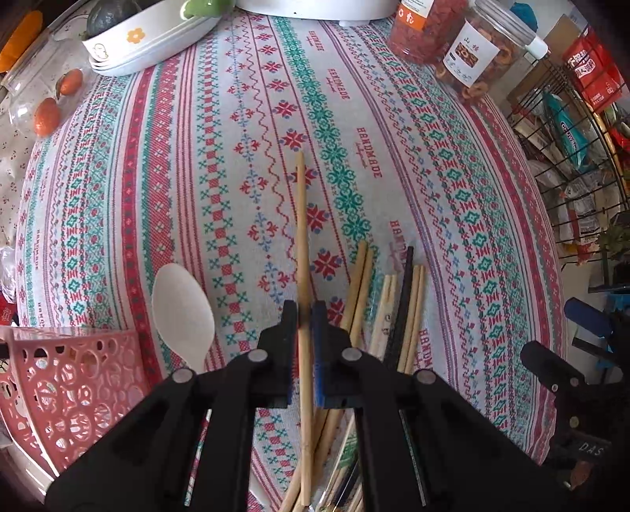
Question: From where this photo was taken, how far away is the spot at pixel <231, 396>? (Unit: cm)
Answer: About 5.7 cm from the camera.

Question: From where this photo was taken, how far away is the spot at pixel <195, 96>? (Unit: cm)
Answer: Roughly 15.5 cm from the viewpoint.

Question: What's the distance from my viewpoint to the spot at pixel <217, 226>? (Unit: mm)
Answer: Estimated at 138 mm.

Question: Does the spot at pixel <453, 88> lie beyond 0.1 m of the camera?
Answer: yes

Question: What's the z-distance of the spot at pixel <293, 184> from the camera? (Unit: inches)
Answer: Close to 5.7 in.

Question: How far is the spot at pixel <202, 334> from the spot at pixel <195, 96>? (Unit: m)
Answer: Approximately 0.178 m.

